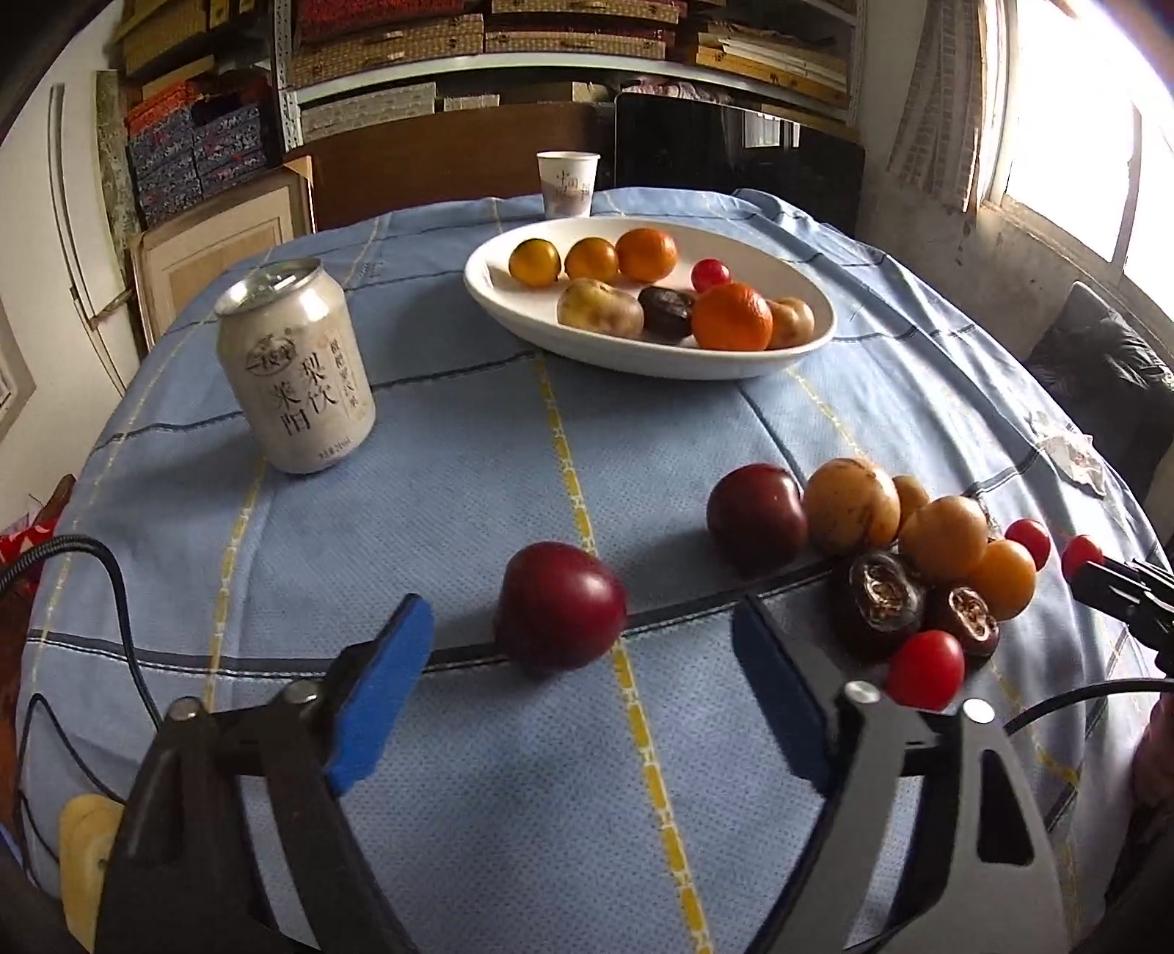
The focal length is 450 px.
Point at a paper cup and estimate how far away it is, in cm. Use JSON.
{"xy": [569, 173], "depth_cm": 41.9}
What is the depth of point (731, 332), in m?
0.219
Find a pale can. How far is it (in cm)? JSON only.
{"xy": [287, 349], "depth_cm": 14.6}
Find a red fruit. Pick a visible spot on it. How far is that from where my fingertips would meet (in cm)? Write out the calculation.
Where the fingertips would meet: at (579, 602), depth: about 13.1 cm
Red fruit: at (560, 604), depth: about 12.0 cm
Forward = object depth - fingertip depth = 12.0 - 13.1 = -1.1 cm
Right of the fingertips: about -0.5 cm
Down from the fingertips: about -0.2 cm
Total distance = sqrt(forward^2 + right^2 + down^2) = sqrt((-1.1)^2 + (-0.5)^2 + (-0.2)^2) = 1.2 cm
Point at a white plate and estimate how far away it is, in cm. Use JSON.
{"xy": [739, 256], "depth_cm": 34.4}
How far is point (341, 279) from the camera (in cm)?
35.9
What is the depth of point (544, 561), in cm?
12.6
